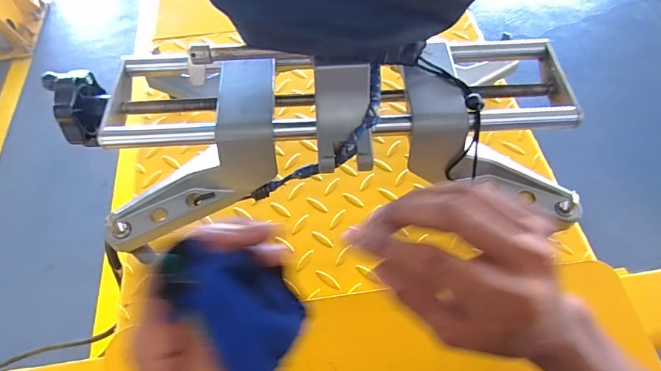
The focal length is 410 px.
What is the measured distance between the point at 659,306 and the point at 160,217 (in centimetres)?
94.0

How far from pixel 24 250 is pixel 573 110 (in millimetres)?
2259

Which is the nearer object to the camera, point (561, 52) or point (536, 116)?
point (536, 116)

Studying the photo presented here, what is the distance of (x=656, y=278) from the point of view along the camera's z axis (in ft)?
2.602

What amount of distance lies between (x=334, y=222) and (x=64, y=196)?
224.5 cm

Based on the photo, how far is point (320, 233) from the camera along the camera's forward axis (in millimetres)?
270

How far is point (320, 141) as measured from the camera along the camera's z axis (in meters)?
0.356

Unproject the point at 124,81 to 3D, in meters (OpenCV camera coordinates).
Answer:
(-0.202, -0.102, 0.403)

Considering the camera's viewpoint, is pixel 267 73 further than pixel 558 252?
No

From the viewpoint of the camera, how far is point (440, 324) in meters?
0.245

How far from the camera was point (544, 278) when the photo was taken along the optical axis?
0.215m

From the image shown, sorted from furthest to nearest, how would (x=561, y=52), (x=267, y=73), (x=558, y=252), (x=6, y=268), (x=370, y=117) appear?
(x=561, y=52) > (x=6, y=268) > (x=558, y=252) > (x=267, y=73) > (x=370, y=117)

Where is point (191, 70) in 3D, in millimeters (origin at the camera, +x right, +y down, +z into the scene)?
(-126, -104, 375)

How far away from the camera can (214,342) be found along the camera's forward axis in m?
0.211

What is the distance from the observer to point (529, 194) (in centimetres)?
39.4

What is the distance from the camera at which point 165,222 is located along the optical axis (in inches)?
15.31

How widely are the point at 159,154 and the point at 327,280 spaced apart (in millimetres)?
343

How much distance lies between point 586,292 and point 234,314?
0.390 meters

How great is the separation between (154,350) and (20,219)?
2174mm

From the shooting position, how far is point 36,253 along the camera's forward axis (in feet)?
6.335

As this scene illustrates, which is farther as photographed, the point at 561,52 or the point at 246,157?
the point at 561,52

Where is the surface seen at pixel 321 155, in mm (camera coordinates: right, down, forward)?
(-7, -26, 352)

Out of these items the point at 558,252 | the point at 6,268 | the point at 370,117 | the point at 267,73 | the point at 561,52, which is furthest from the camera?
the point at 561,52
